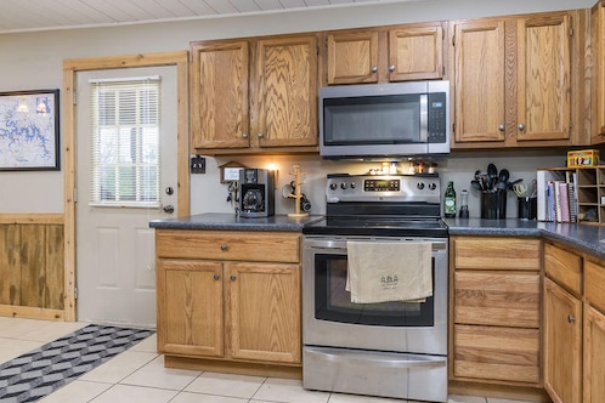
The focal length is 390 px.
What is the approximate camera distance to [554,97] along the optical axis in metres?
2.11

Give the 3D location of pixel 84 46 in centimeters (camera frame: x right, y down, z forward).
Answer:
(-176, -126, 330)

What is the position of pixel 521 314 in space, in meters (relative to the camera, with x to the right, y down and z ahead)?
(1.10, 0.57, 1.89)

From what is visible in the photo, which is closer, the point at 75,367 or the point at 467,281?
the point at 467,281

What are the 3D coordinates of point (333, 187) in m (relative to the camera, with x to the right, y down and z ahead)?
(0.22, -0.10, 2.65)

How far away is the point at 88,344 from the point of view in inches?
113

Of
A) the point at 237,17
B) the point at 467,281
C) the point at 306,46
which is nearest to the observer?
the point at 467,281

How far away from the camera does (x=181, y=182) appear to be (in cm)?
309

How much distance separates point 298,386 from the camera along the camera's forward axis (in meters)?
2.20

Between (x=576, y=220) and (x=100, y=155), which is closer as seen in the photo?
(x=576, y=220)

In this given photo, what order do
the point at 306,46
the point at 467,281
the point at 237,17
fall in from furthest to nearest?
the point at 237,17, the point at 306,46, the point at 467,281

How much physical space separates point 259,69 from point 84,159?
1.74 meters

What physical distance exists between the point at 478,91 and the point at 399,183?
726mm

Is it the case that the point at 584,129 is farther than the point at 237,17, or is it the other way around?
the point at 237,17

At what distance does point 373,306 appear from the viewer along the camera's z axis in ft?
6.72

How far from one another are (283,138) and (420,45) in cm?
102

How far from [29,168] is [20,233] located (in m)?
0.56

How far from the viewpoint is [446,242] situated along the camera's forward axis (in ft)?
6.38

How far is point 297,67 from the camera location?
2508 mm

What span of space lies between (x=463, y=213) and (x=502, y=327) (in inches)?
32.2

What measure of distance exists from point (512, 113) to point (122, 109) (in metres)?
2.86

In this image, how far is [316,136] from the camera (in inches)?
98.2

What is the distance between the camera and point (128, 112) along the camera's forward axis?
321 centimetres
